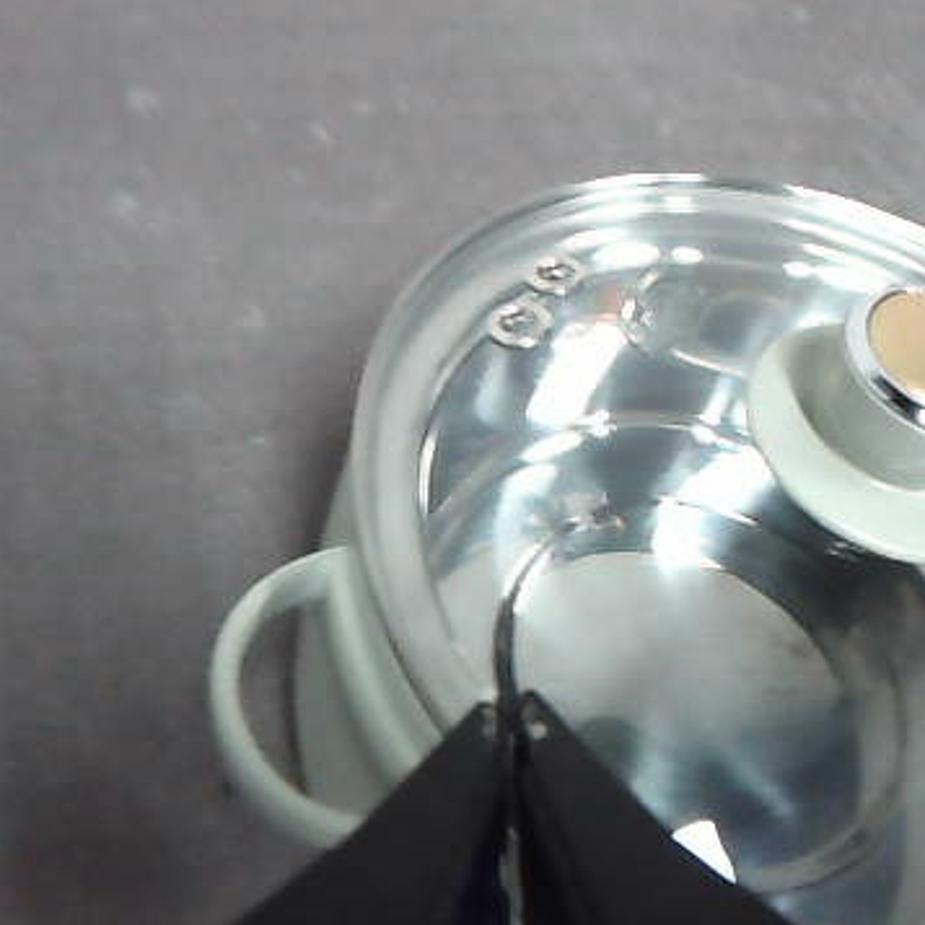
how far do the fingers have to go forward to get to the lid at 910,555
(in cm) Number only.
12.0
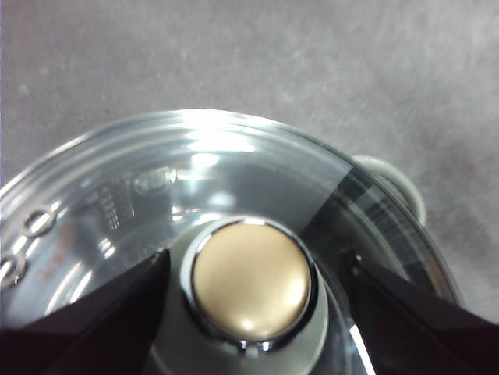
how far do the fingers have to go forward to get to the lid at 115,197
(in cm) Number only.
6.5
